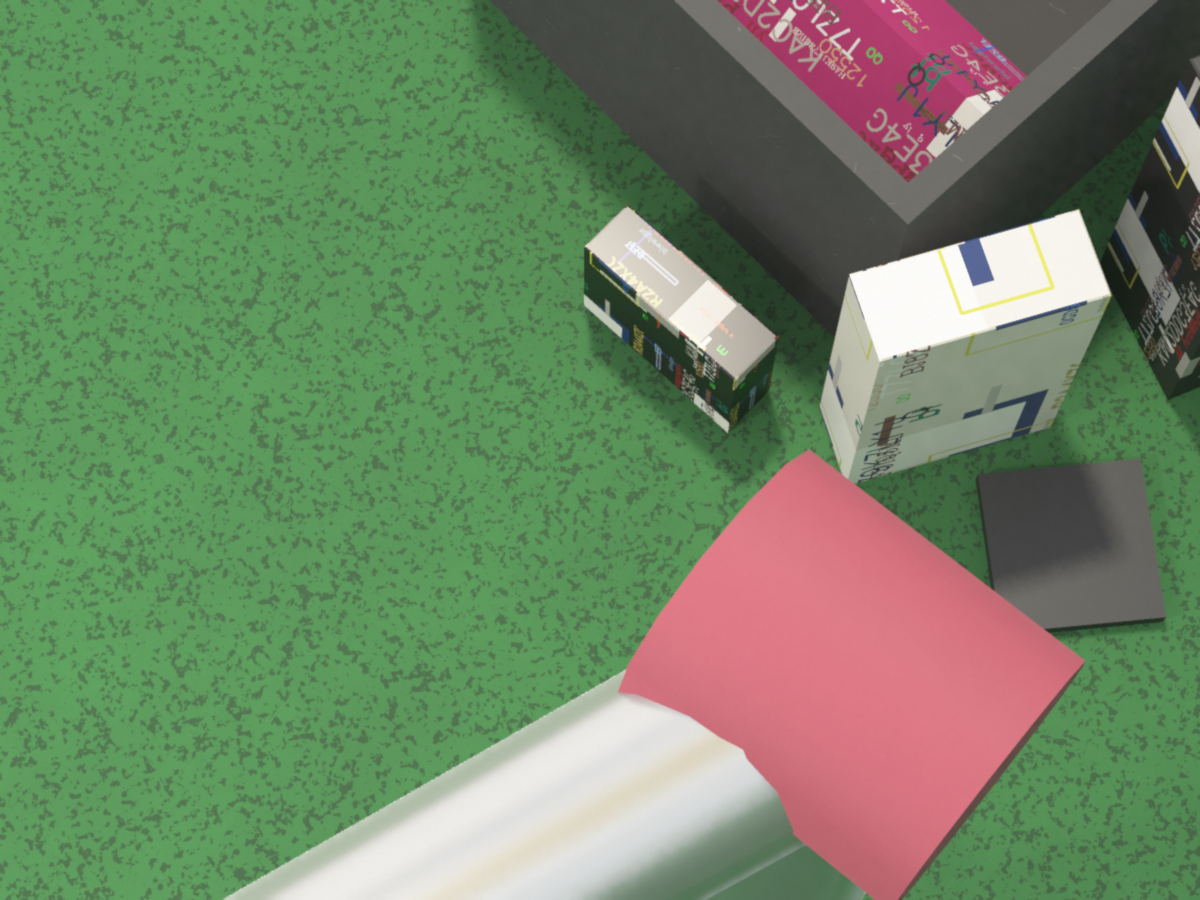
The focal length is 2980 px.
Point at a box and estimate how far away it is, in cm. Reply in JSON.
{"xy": [678, 318], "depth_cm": 124.0}
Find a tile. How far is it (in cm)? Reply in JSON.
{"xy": [1072, 544], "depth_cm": 127.5}
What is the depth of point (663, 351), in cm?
127.8
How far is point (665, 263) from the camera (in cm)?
124.8
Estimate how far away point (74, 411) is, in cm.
130.1
